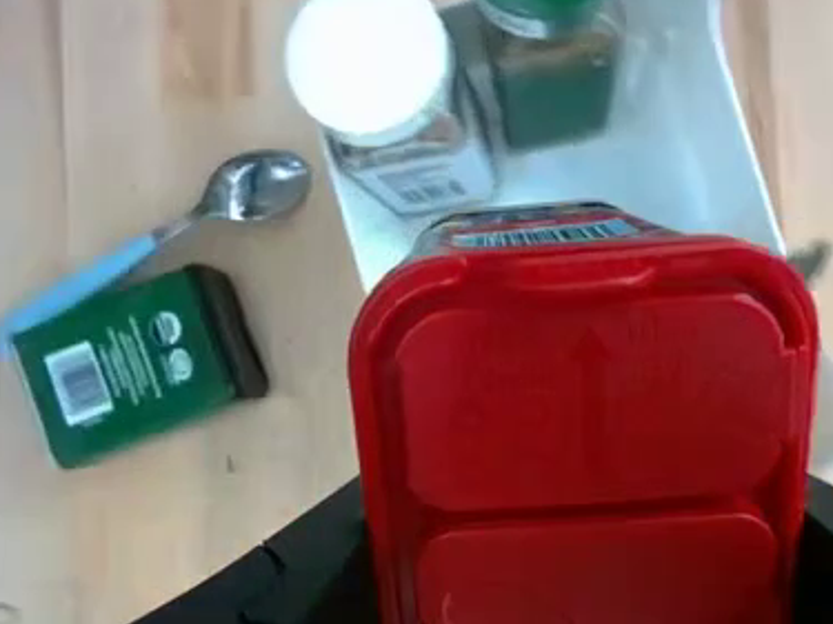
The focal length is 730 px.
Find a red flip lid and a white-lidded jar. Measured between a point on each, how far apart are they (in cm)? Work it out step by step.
Red flip lid: at (574, 494), depth ~ 6.8 cm
White-lidded jar: at (365, 52), depth ~ 19.4 cm
Offset in the image plane ~ 10.7 cm
Depth offset = 19.4 - 6.8 = 12.6 cm
Straight-line distance = sqrt(offset in the image plane**2 + depth offset**2) = sqrt(10.7**2 + 12.6**2) = 16.5 cm
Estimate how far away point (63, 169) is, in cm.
31.3
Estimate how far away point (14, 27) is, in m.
0.315
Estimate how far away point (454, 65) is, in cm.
20.3
